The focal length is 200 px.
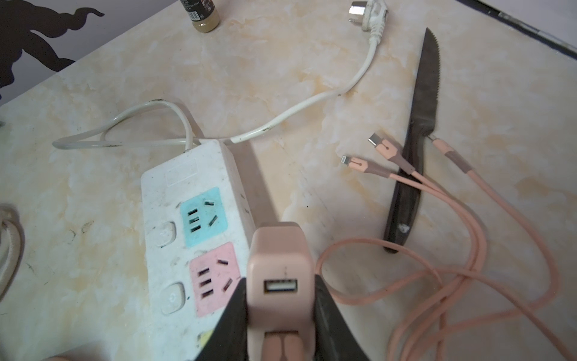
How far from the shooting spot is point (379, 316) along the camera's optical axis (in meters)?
0.134

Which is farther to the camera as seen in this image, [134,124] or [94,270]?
[134,124]

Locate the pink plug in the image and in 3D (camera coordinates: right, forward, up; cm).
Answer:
(278, 247), at (-0.1, 8.1, -2.7)

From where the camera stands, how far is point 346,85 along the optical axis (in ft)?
0.671

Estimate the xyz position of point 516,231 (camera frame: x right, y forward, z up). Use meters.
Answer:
(0.159, 0.137, -0.036)

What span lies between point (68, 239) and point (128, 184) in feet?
0.244

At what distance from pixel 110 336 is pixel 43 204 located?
17.3 cm

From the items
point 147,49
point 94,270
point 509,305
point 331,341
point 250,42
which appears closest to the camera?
point 331,341

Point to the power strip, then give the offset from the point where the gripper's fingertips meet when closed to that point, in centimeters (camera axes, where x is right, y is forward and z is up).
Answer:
[166,200], offset (-9.4, 6.8, 3.0)

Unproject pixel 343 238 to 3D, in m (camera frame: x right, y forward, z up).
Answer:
(0.047, 0.154, -0.046)

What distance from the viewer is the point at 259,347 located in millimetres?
77

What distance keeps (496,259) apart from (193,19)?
1.276ft

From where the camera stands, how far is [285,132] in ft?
0.658

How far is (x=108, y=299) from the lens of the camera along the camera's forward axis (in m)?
0.173

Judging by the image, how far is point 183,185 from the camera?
0.541 feet

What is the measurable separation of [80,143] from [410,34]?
406mm

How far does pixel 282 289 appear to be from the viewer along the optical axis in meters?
0.076

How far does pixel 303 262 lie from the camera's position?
0.246 feet

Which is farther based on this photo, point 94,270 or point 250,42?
point 250,42
